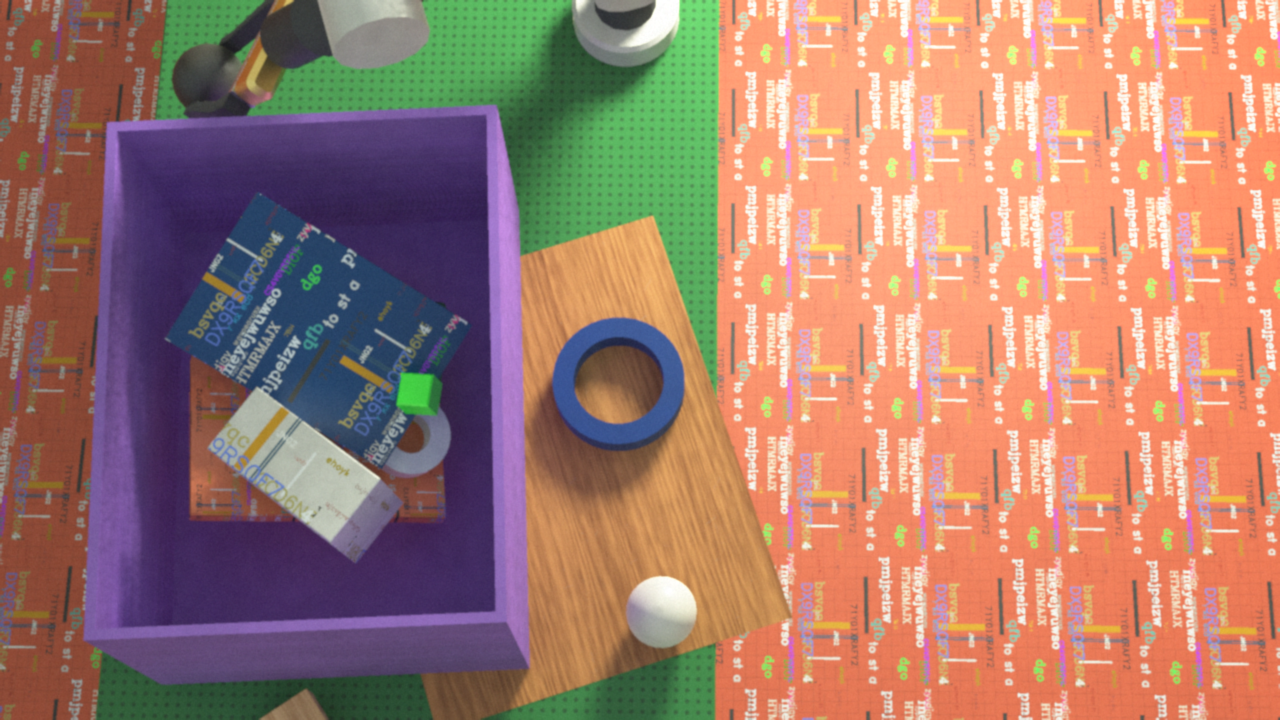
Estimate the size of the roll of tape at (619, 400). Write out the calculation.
Real span ≈ 11.5 cm
Endpoints: (619, 317), (619, 450)
Span in the image = 450 − 317 = 133 px
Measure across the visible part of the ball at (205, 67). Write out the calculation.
Real span ≈ 4.9 cm
Endpoints: (200, 44), (212, 100)
Span in the image = √((212 − 200)² + (100 − 44)²) = 57 px
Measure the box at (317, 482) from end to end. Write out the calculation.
Real span ≈ 14.0 cm
Endpoints: (232, 417), (380, 530)
Span in the image = √((380 − 232)² + (530 − 417)²) = 186 px
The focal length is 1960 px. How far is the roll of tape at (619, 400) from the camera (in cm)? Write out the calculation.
Distance = focal length × real span ÷ span in the image = 1960 × 11.5 ÷ 133 = 169.5 cm
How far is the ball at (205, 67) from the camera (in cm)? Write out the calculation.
Distance = focal length × real span ÷ span in the image = 1960 × 4.9 ÷ 57 = 168.5 cm
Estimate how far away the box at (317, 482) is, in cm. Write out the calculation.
Distance = focal length × real span ÷ span in the image = 1960 × 14.0 ÷ 186 = 147.5 cm
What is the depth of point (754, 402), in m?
2.37
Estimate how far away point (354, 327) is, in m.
1.52
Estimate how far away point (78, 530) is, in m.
2.34
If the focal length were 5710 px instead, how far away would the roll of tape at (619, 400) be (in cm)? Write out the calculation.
Distance = focal length × real span ÷ span in the image = 5710 × 11.5 ÷ 133 = 493.7 cm
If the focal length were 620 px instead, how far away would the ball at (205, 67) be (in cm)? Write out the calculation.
Distance = focal length × real span ÷ span in the image = 620 × 4.9 ÷ 57 = 53.3 cm
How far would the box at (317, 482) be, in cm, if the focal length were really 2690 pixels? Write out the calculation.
Distance = focal length × real span ÷ span in the image = 2690 × 14.0 ÷ 186 = 202.5 cm
